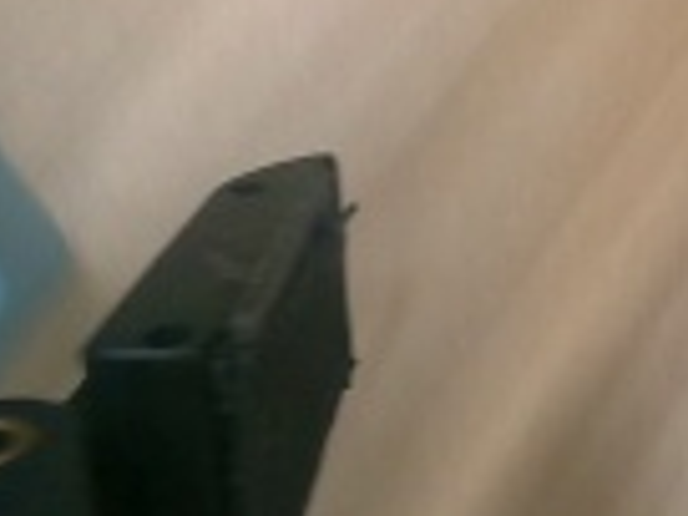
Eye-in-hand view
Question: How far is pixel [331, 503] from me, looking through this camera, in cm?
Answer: Estimated at 15.1 cm.

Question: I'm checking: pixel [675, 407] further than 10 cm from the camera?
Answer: yes

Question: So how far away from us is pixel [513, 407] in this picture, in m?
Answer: The camera is 0.153 m from pixel [513, 407].

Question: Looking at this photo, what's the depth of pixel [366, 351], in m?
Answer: Approximately 0.157 m.

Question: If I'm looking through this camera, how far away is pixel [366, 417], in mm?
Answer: About 155 mm.

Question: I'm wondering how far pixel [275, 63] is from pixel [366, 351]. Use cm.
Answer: Estimated: 4.7 cm.

